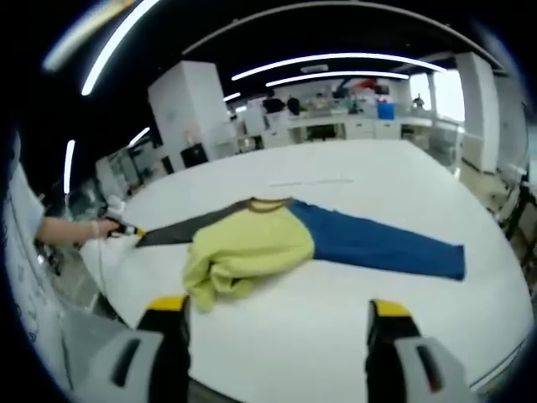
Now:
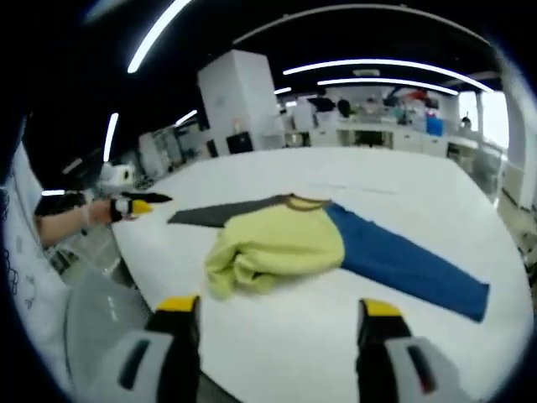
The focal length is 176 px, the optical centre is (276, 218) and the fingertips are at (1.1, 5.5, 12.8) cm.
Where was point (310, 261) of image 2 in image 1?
[284, 258]
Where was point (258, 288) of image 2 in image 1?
[237, 294]
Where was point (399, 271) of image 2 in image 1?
[372, 252]
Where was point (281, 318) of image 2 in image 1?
[267, 318]
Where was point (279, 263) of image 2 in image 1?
[254, 265]
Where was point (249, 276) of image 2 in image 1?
[228, 283]
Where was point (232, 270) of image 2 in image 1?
[211, 281]
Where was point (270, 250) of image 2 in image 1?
[242, 255]
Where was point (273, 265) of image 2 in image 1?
[249, 269]
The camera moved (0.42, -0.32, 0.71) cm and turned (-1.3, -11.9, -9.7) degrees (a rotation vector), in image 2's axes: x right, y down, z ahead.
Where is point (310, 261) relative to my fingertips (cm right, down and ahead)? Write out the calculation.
In image 1: (284, 258)
Lens distortion: small
With the camera's turn undone = (284, 258) rotated by (1.3, 11.9, 9.7) degrees = (314, 259)
Parallax in x = 314 - 310 = 4 px, too small to triangulate
Depth by eye ≈ 28.6 cm
Right of the camera ≈ 5.8 cm
Down from the camera ≈ 7.3 cm
Offset = (right, down, depth) - fingertips = (5.8, 7.3, 28.6) - (1.1, 5.5, 12.8) = (4.7, 1.8, 15.8) cm
Between the fingers? no
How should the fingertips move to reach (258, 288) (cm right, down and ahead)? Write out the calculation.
In image 1: (237, 294)
Lens distortion: small
With the camera's turn undone = (237, 294) rotated by (1.3, 11.9, 9.7) degrees = (263, 283)
Parallax in x = 263 - 258 = 5 px, too small to triangulate
Depth by eye ≈ 27.4 cm
Right of the camera ≈ -3.0 cm
Down from the camera ≈ 11.6 cm
Offset = (right, down, depth) - fingertips = (-3.0, 11.6, 27.4) - (1.1, 5.5, 12.8) = (-4.1, 6.1, 14.6) cm
Between the fingers? no
